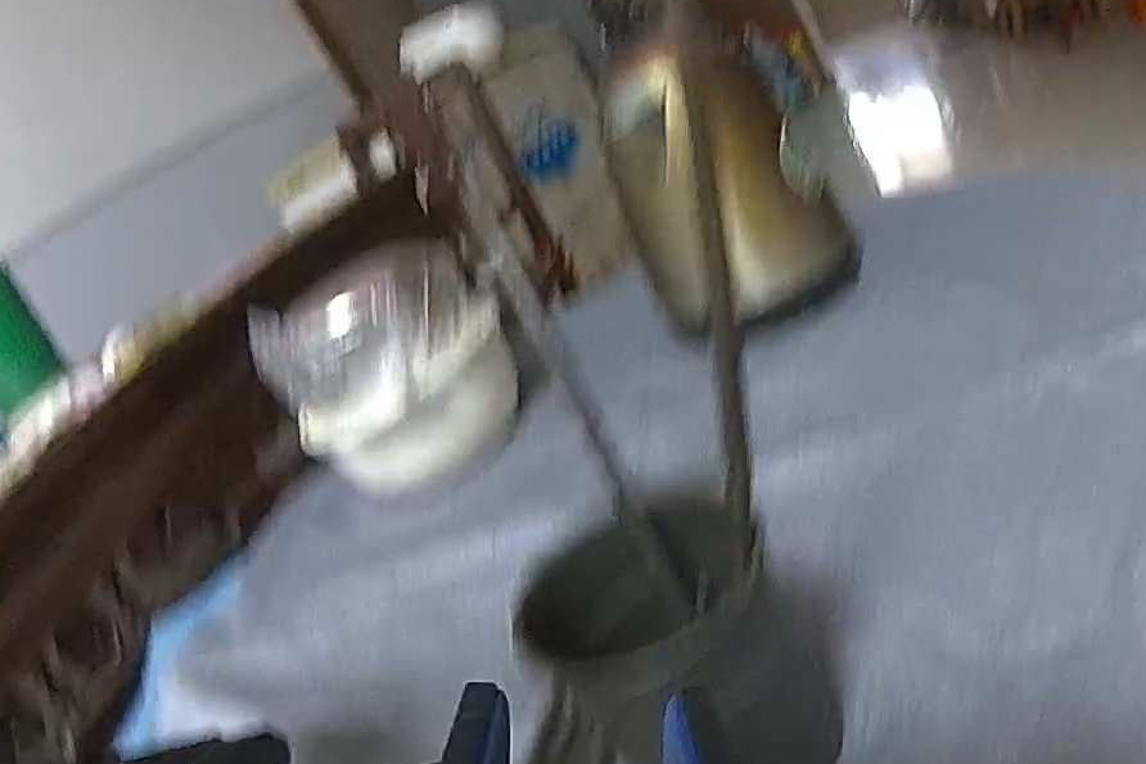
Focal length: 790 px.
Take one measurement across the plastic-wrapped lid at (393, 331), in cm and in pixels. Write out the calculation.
Real size ≈ 17.0 cm
Edges: (276, 393), (473, 290)
Size in pixels = √((473 − 276)² + (393 − 290)²) = 222 px
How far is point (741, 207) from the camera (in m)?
0.482
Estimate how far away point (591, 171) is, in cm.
232.4
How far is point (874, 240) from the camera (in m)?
0.568
